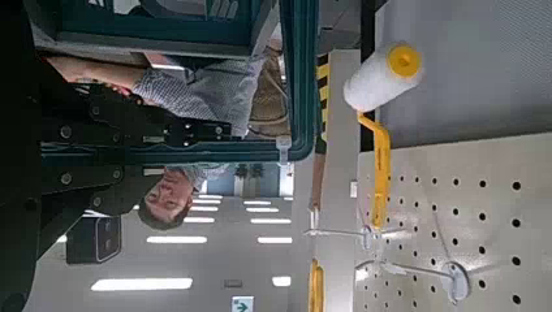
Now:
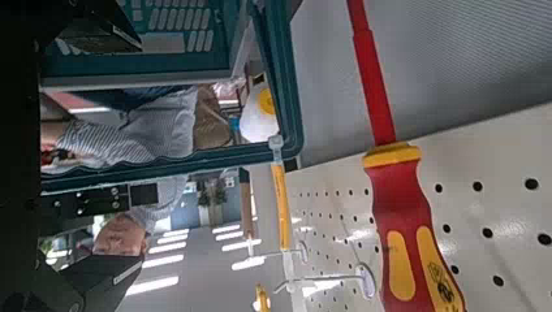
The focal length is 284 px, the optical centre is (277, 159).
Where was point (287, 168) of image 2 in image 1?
[362, 147]
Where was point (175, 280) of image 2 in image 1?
[202, 239]
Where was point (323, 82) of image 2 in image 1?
[434, 57]
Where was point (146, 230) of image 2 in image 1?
[194, 187]
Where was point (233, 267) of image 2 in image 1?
[260, 240]
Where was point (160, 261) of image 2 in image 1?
[191, 219]
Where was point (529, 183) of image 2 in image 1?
out of view
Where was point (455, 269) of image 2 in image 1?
out of view
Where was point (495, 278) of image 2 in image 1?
out of view
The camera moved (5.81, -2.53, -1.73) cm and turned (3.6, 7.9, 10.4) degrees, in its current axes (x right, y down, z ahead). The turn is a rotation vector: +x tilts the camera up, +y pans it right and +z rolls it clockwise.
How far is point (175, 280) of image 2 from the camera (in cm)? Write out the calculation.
Match in image 1: (202, 239)
Lens distortion: small
With the camera's turn undone = (202, 239) rotated by (-3.6, -7.9, -10.4) degrees = (175, 280)
Parallax in x = 175 − 175 = 0 px, too small to triangulate
Estimated depth ≈ 342.8 cm
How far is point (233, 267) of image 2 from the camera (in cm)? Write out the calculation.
Match in image 1: (260, 240)
Lens distortion: small
With the camera's turn undone = (260, 240) rotated by (-3.6, -7.9, -10.4) degrees = (237, 266)
Parallax in x = 237 − 233 = 4 px, too small to triangulate
Estimated depth ≈ 364.4 cm
